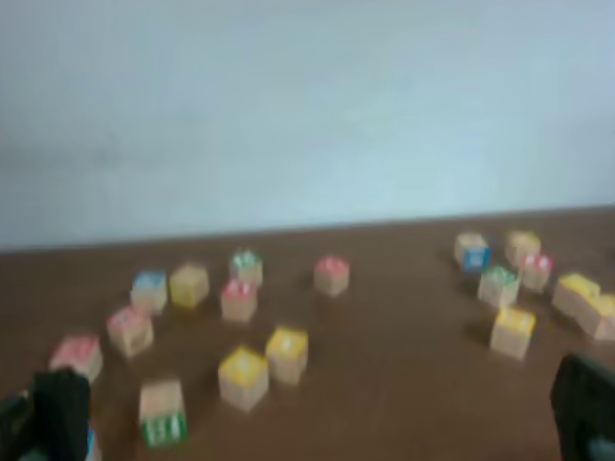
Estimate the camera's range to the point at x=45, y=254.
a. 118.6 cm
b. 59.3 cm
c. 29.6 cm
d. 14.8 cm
b
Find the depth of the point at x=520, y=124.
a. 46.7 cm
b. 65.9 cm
b
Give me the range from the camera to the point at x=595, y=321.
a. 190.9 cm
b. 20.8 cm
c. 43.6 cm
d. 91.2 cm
c
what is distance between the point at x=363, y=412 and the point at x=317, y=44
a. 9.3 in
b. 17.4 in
b
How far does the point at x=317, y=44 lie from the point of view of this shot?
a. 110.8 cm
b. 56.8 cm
b
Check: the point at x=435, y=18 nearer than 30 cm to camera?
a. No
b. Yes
a
